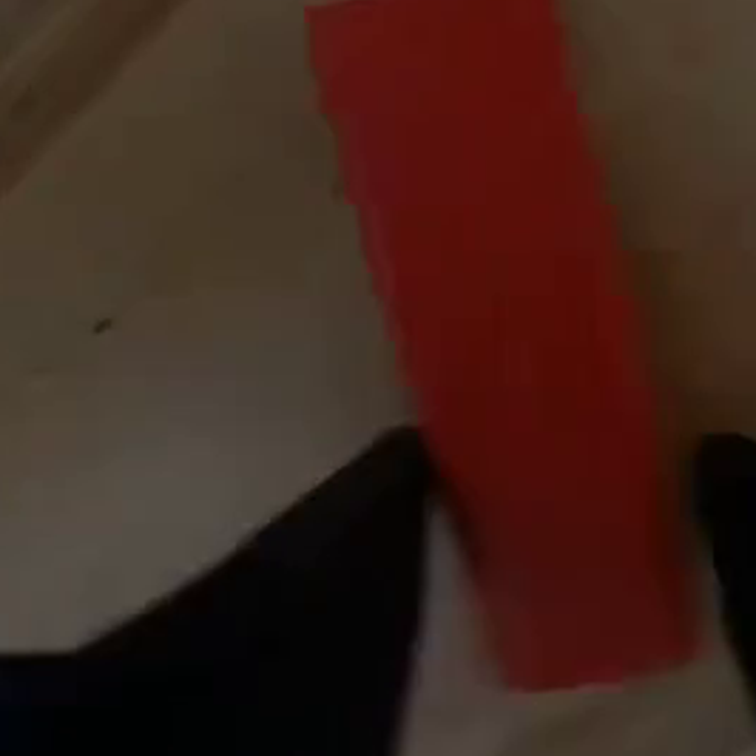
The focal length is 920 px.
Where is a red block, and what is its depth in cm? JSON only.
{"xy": [501, 336], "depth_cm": 8.1}
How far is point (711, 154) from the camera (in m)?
0.08
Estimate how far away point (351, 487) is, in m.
0.09
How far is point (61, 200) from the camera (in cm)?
8.9
